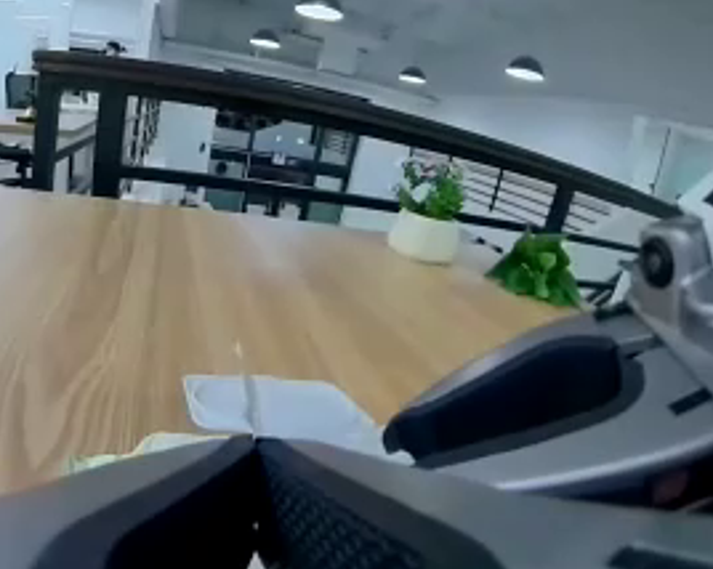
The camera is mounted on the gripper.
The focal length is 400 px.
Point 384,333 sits 17.0 inches from the camera.
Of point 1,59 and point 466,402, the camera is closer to point 466,402.
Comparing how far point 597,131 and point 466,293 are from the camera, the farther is point 597,131.
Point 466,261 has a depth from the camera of 31.7 inches.
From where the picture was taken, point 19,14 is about 118.7 inches away.
